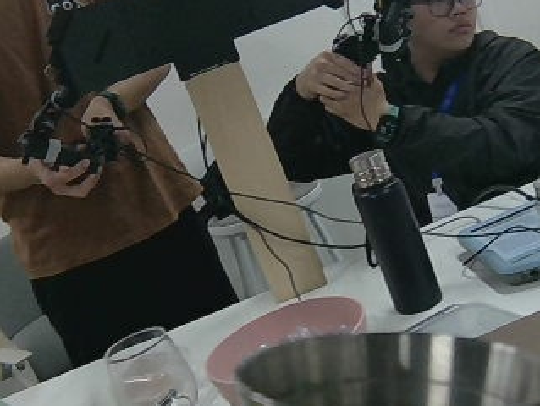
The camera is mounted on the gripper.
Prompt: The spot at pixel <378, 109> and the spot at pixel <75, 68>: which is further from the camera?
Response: The more distant is the spot at pixel <378, 109>.

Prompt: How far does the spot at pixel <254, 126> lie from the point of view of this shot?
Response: 1.067 meters or so.

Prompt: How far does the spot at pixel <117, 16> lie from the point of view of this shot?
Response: Its depth is about 1.012 meters.

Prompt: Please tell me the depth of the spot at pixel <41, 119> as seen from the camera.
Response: The spot at pixel <41, 119> sits about 1.028 meters away.

